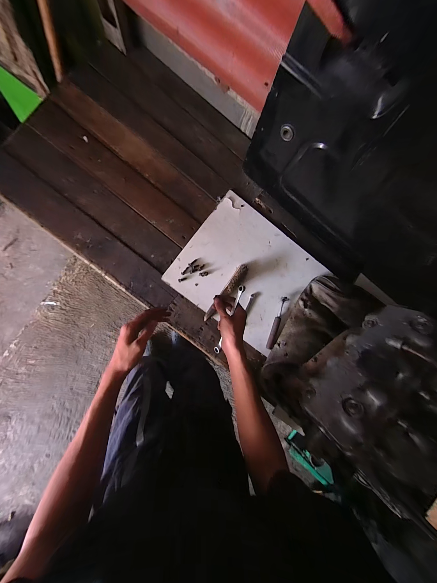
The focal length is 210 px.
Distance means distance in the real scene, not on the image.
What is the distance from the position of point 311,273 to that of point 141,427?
2.140ft

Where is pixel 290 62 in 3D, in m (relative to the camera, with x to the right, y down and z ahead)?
(0.122, -0.388, 0.353)

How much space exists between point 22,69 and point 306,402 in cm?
126.8

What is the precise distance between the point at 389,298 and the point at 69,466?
87.4 cm

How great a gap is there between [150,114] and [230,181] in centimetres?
32.1

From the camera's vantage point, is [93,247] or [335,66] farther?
[93,247]

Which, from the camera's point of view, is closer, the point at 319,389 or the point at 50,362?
the point at 319,389

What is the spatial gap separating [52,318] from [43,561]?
1164mm

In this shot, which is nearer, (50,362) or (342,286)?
(342,286)

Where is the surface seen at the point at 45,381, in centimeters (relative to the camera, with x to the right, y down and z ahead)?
(-95.1, 49.6, 114.5)

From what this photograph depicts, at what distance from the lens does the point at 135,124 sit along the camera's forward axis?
2.115 feet

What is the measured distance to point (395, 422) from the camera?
1.282ft

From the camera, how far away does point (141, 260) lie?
629 mm

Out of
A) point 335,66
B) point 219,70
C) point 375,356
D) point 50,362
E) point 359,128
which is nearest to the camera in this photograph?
point 335,66

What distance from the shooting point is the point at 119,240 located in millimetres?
624

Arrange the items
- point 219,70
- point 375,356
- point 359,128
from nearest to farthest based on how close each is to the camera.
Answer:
1. point 375,356
2. point 219,70
3. point 359,128

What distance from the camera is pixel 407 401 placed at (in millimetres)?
391

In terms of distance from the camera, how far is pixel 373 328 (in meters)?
0.463

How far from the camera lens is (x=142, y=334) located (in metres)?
0.397

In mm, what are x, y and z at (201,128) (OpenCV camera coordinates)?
(-55, -524, 669)

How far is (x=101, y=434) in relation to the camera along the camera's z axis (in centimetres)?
35.6

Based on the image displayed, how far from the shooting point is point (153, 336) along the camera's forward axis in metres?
1.239

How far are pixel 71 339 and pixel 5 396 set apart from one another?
41.2cm
